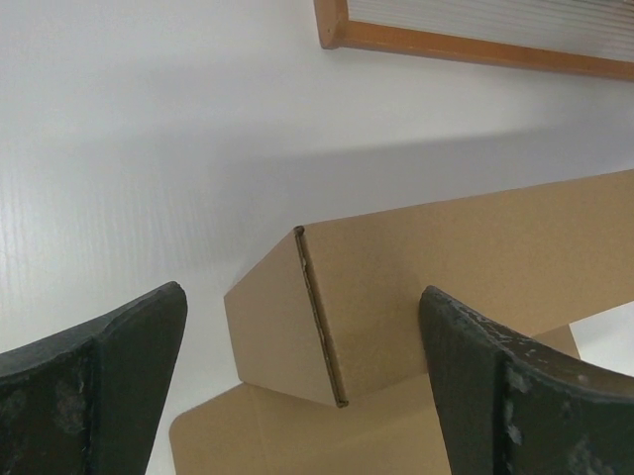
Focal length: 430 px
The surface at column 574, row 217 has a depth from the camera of 0.195 metres.
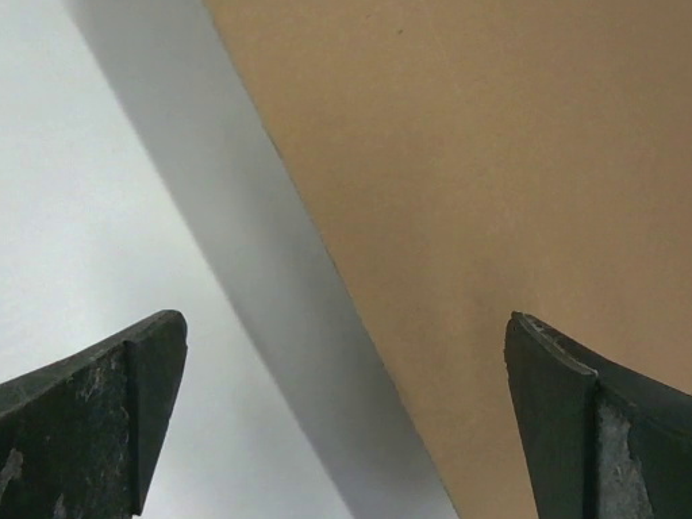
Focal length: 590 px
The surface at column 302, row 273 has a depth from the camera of 0.225 metres.
